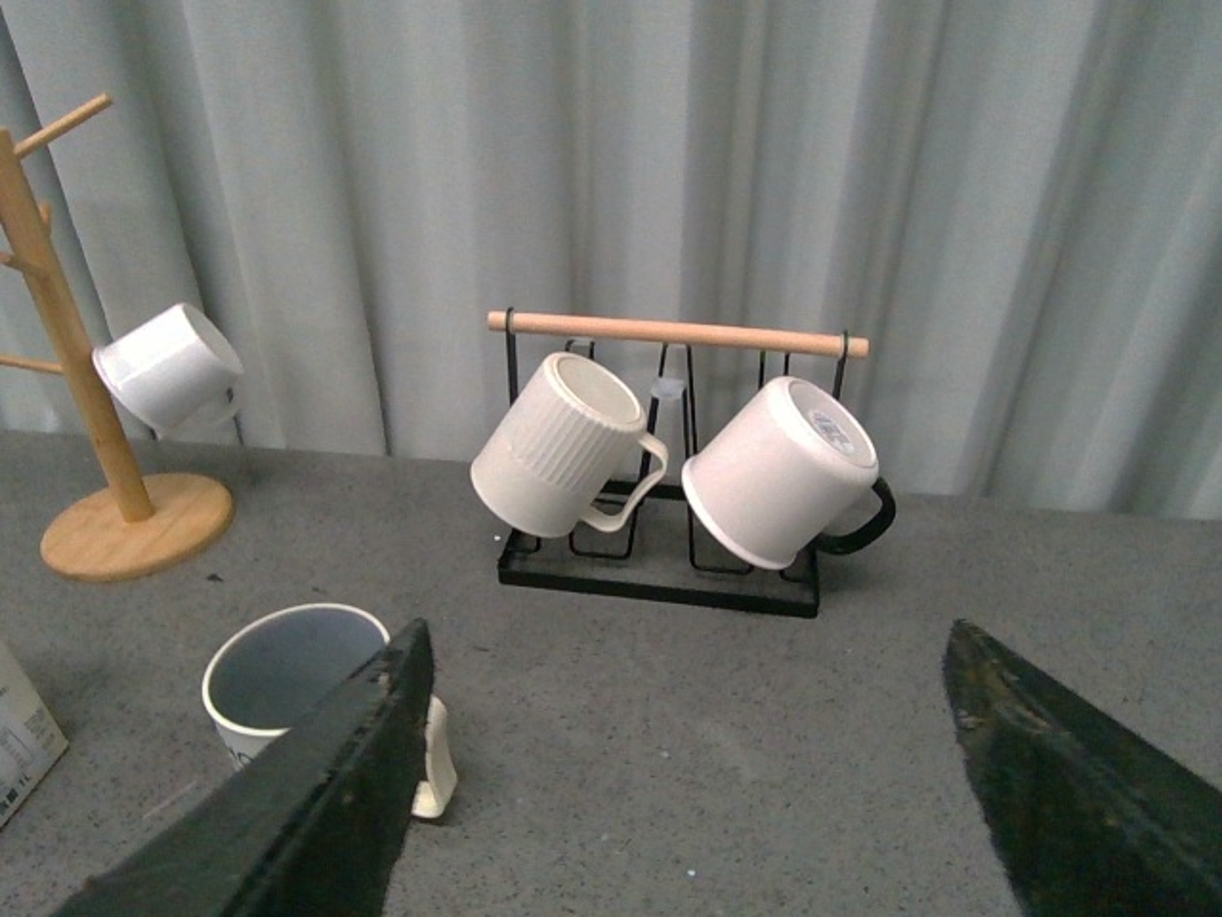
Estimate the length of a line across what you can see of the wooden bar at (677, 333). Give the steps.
Real span ≈ 24.9 cm
Edges: (487, 319), (868, 347)
Span in pixels = √((868 - 487)² + (347 - 319)²) = 382 px
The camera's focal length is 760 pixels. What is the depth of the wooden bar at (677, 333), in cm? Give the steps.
Depth = focal length · real span / span in pixels = 760 · 24.9 / 382 = 49.5 cm
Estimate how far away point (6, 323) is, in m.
0.67
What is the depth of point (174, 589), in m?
0.54
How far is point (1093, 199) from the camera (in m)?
0.58
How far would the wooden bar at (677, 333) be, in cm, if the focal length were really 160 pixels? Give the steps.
Depth = focal length · real span / span in pixels = 160 · 24.9 / 382 = 10.4 cm
